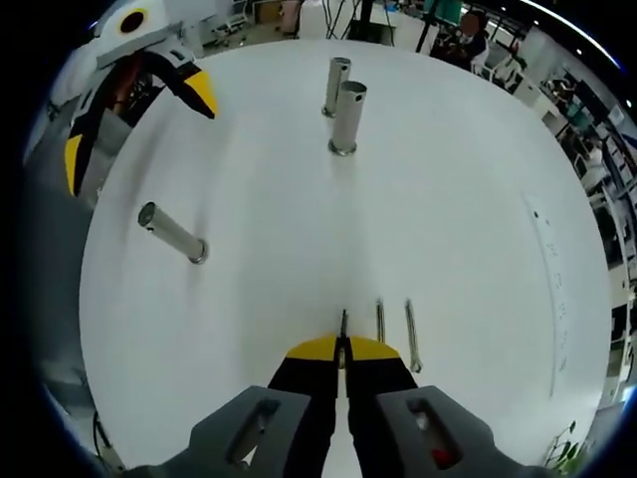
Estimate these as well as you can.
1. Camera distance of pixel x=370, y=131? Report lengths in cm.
It's 18.8 centimeters away.
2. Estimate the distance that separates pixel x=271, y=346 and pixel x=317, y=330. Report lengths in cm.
Just about 3.1 centimeters.
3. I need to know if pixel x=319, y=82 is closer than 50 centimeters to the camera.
yes
